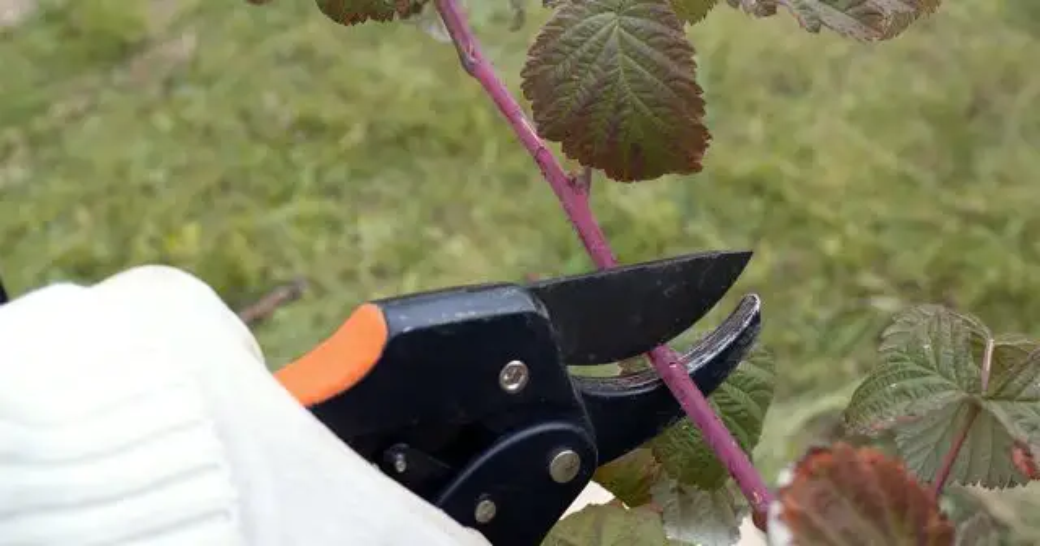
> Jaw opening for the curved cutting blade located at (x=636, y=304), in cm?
2.2 cm
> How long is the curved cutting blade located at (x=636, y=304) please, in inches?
2.1 in
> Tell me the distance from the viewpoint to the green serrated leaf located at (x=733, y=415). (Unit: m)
0.542 m
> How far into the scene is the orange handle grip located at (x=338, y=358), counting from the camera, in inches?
17.4 in
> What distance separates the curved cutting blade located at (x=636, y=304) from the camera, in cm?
48.0 cm
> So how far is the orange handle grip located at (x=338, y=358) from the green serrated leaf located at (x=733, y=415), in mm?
147 mm
